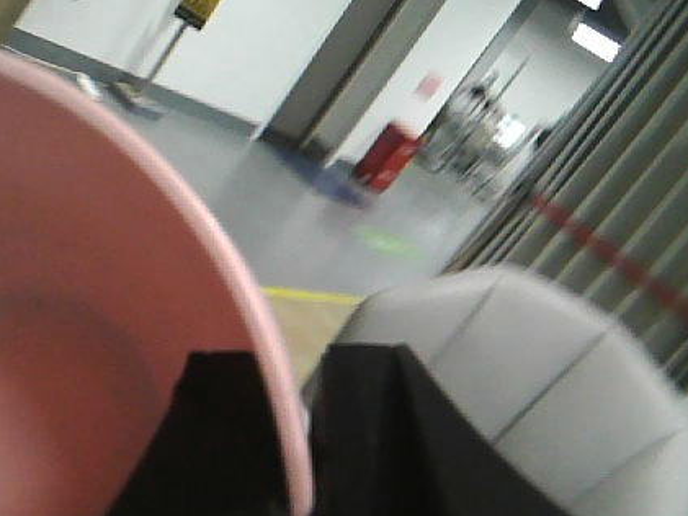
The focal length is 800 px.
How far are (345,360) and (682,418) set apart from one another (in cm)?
105.7

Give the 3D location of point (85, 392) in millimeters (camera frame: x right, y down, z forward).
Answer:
(-52, 27, 160)

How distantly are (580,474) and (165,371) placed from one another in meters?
0.980

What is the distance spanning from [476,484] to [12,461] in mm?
111

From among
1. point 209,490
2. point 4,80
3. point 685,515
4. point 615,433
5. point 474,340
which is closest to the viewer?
point 209,490

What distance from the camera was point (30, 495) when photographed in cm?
16.0

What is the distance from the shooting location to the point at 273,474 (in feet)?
0.292

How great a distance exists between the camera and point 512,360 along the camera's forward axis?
112.7 centimetres

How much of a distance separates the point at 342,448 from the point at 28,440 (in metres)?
0.092

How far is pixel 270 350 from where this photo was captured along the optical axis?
0.096m

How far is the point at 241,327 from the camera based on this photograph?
0.125 m

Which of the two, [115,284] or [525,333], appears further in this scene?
[525,333]

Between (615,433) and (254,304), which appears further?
(615,433)

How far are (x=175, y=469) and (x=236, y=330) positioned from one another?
0.043 m

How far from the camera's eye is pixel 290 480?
0.088 meters

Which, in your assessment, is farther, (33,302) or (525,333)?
(525,333)

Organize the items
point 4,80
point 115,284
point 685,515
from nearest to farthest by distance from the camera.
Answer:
point 4,80 → point 115,284 → point 685,515

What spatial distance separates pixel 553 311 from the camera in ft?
3.763

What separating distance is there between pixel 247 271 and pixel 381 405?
2.4 centimetres

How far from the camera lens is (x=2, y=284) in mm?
155

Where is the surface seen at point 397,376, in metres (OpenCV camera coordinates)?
(0.007, 0.015, 0.105)

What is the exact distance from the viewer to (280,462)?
0.297 ft

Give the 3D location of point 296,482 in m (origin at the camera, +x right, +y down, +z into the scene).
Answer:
(-0.005, 0.024, 0.088)
